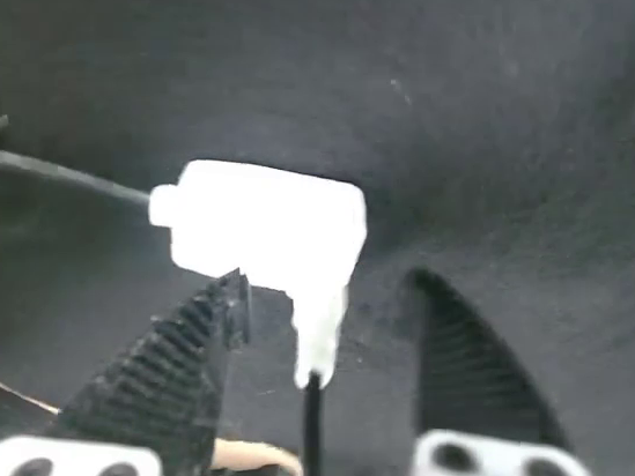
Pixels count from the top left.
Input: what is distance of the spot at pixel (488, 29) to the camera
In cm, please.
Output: Its depth is about 12.1 cm.
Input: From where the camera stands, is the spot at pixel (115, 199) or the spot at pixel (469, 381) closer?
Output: The spot at pixel (469, 381) is closer.
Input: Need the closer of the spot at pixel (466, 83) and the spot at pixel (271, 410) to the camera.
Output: The spot at pixel (466, 83) is the nearer one.
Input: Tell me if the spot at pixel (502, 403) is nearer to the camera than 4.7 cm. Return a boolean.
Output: False
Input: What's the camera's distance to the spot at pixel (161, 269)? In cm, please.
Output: Estimated at 17.4 cm.
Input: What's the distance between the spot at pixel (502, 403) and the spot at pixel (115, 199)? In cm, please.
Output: About 12.0 cm, straight-line.
